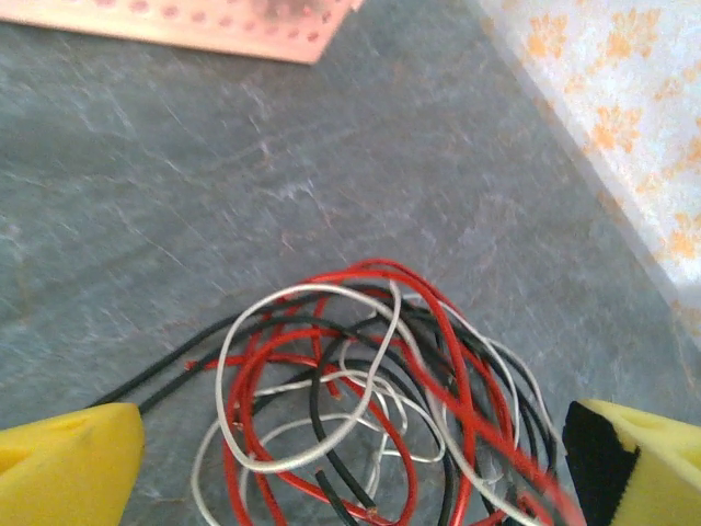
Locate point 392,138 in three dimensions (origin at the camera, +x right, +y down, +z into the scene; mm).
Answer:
(33, -88, 304)

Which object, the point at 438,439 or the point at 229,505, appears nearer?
the point at 229,505

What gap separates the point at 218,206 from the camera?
204 mm

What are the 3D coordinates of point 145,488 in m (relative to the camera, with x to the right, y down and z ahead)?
(-0.065, 0.073, 0.139)

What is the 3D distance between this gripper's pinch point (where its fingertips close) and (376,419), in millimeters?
106

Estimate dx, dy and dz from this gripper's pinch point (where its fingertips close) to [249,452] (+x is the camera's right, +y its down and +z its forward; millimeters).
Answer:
(-35, 32, 58)

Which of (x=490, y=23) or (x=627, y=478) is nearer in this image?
(x=627, y=478)

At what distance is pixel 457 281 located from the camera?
0.877 ft

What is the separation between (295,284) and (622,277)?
1.082 feet

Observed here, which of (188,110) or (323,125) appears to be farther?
(323,125)

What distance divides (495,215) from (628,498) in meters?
0.272

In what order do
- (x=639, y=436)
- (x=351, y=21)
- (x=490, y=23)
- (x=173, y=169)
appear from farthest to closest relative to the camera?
(x=490, y=23), (x=351, y=21), (x=173, y=169), (x=639, y=436)

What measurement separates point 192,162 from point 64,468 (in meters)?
0.162

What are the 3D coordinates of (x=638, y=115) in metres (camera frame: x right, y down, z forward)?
(0.313, -0.159, 0.457)

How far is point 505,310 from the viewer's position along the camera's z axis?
278 mm

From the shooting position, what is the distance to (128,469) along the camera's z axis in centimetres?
9.1

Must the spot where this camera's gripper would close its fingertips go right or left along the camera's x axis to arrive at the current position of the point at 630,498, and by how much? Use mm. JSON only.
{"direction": "right", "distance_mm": 47}

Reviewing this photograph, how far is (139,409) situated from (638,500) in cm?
14.2

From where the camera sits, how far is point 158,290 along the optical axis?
0.562 ft

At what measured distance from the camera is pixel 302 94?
0.904ft

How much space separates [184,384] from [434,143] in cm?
25.3

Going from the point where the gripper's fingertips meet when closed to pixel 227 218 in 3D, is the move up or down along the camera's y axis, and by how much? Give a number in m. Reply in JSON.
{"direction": "up", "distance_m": 0.056}

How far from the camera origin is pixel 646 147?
0.456 meters

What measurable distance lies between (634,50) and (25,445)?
578 mm

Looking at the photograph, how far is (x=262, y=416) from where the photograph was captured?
0.169 meters

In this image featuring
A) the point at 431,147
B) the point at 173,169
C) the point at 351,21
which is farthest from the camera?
the point at 351,21

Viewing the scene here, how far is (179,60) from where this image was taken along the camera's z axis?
235 millimetres
